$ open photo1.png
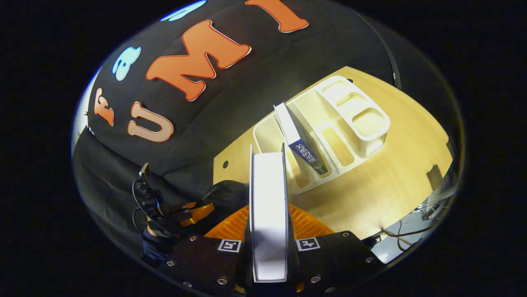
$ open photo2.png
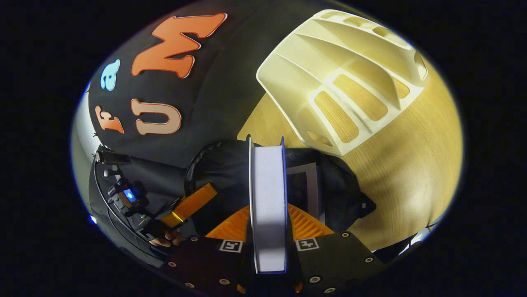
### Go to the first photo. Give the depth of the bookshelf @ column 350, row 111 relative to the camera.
28 cm

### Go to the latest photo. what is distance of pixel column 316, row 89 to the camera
33 cm

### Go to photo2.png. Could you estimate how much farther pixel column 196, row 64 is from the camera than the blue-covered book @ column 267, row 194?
23 cm

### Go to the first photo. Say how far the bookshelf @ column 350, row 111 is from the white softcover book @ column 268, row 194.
32 cm

